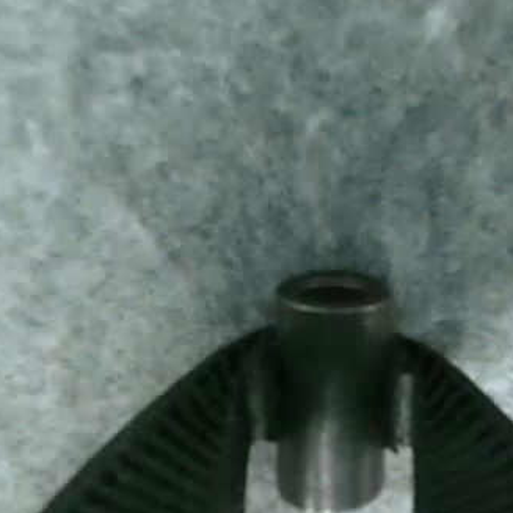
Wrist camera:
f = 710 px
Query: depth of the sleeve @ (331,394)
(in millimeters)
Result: About 102 mm.
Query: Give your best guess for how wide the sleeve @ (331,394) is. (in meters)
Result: About 0.024 m.
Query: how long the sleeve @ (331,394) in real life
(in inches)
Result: About 1.4 in.
